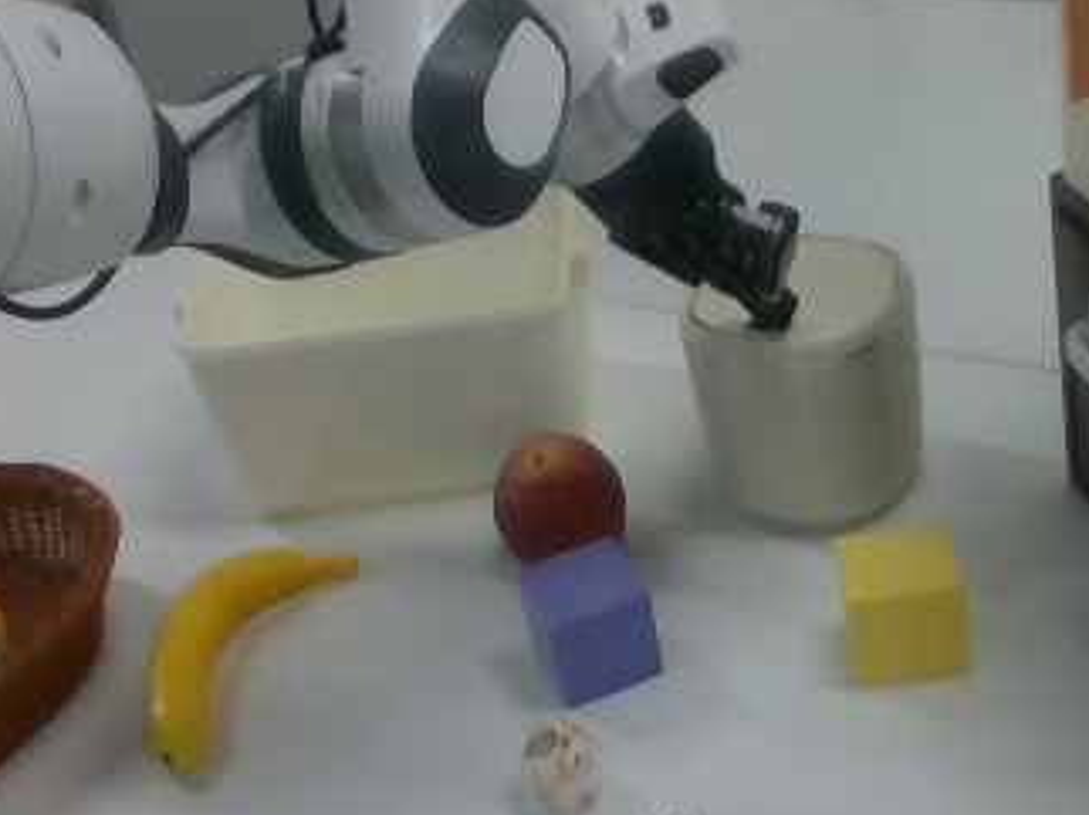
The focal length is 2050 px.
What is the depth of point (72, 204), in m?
0.707
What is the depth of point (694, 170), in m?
1.053
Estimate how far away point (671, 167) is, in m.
1.042
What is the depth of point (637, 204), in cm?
104.6
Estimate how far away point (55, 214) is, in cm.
70.3
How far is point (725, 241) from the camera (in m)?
1.092
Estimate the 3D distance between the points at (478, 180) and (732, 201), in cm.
20.8
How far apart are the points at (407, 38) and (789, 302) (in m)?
0.328
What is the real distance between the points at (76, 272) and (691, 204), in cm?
38.7
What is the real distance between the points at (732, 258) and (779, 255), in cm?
4.9
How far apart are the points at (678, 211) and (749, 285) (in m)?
0.086
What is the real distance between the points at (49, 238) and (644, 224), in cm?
39.7
